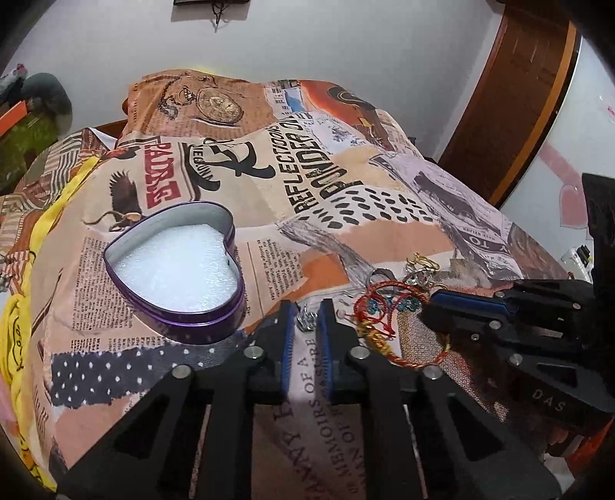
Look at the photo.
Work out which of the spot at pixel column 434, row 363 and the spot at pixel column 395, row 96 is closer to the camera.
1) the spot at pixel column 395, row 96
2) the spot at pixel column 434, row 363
2)
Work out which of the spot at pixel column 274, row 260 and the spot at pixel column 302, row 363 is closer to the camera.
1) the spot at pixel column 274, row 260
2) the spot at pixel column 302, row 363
2)
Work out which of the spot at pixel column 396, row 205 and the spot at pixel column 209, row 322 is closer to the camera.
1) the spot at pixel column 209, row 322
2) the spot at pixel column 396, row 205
1)
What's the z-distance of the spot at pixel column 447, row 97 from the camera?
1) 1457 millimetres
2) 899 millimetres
1)
